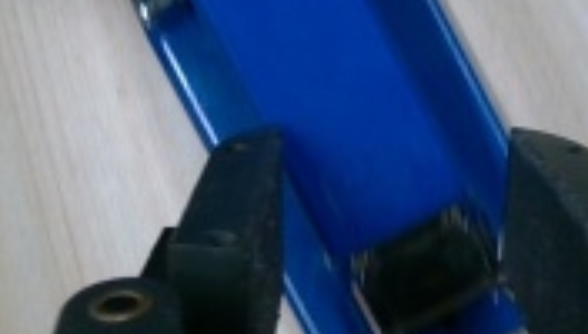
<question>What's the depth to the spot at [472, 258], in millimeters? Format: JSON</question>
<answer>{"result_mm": 101}</answer>
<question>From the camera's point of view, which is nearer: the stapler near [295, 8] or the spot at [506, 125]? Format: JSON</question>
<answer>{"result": "stapler near [295, 8]"}</answer>
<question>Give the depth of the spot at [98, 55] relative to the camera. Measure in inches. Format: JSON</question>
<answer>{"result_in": 6.5}</answer>
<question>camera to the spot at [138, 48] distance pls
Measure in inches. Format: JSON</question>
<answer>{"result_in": 6.4}</answer>
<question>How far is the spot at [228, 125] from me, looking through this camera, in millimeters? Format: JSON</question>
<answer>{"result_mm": 142}</answer>
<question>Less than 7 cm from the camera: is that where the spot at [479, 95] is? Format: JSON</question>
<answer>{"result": false}</answer>
